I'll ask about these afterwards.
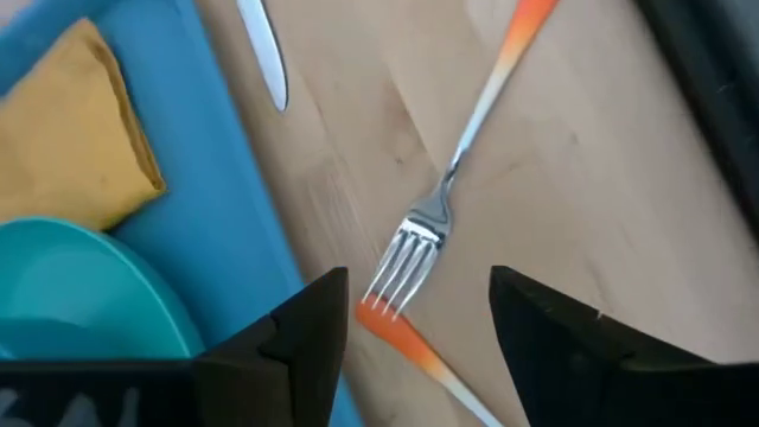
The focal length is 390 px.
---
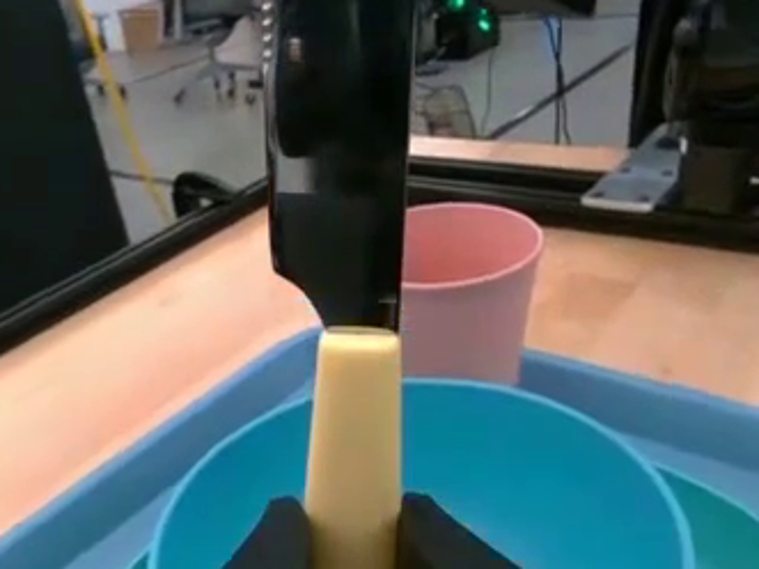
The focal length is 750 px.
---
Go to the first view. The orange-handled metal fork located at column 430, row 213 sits 0.098 m from the gripper's fingertips.
